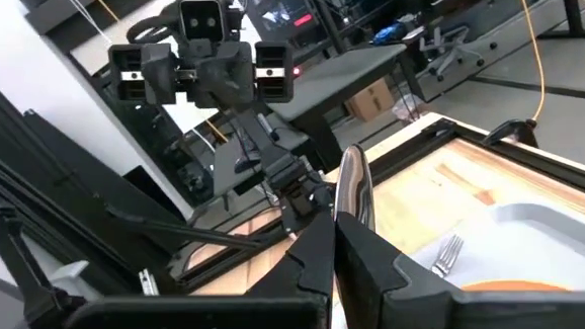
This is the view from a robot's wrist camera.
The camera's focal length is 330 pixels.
<question>Is the spot at (266, 98) further away from the camera than the spot at (32, 195)? Write 1 for yes and 0 for no.</question>
<answer>0</answer>
<question>What distance separates the spot at (446, 79) from the camera? Use meters. Roughly is fine.</question>
<answer>3.5 m</answer>
<question>farther from camera: the spot at (49, 216) than the spot at (357, 103)? Write 1 for yes and 0 for no.</question>
<answer>0</answer>
